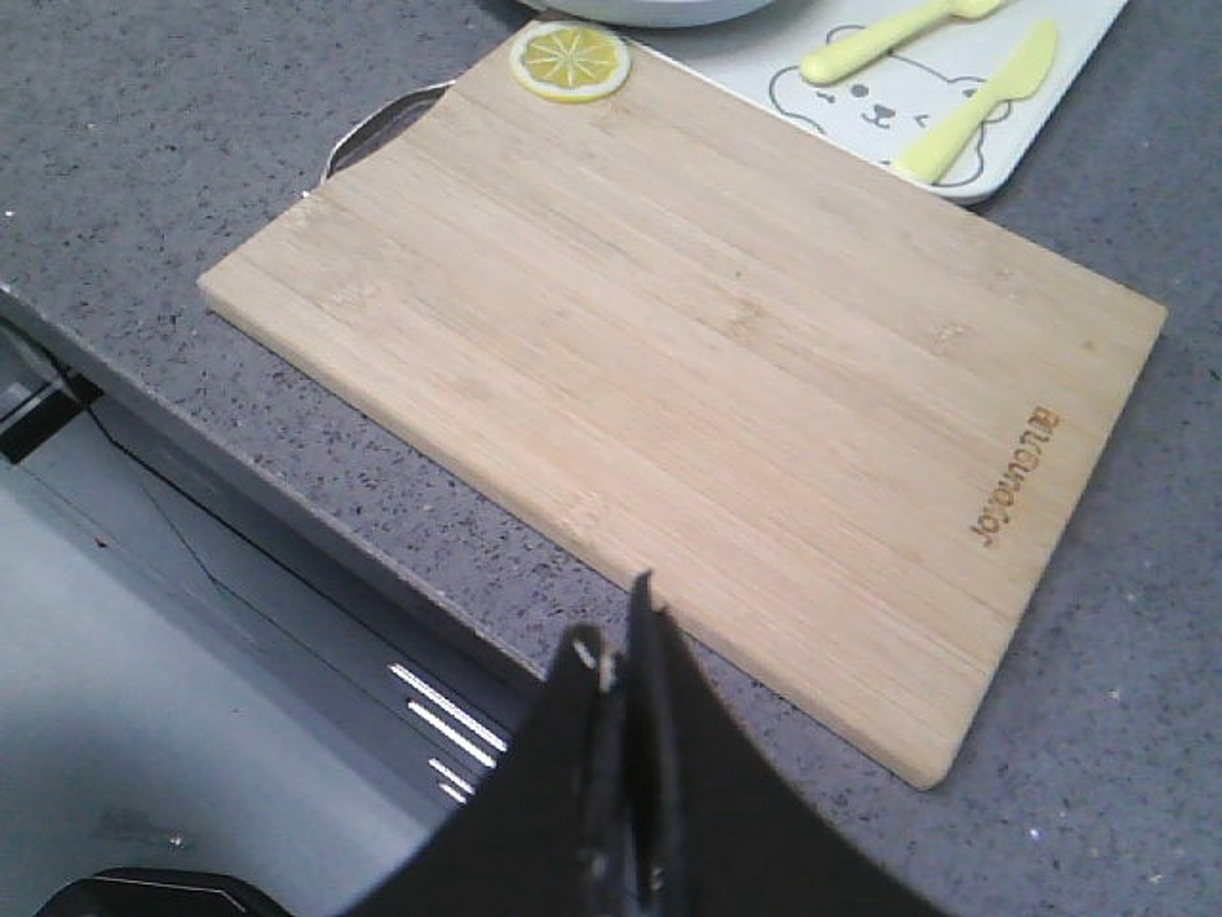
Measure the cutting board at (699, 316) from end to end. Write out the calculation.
Physical span ≈ 32.1 cm
Opposite edges: (415, 124), (1049, 554)
Span in the image = √((1049 − 415)² + (554 − 124)²) = 766 px
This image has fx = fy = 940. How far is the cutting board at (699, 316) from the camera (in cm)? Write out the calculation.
Distance = focal length × physical span / span in the image = 940 × 32.1 / 766 = 39.4 cm
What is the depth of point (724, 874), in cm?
6.5
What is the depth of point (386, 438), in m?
0.363
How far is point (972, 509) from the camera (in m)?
0.344
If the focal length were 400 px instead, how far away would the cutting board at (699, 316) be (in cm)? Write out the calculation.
Distance = focal length × physical span / span in the image = 400 × 32.1 / 766 = 16.8 cm
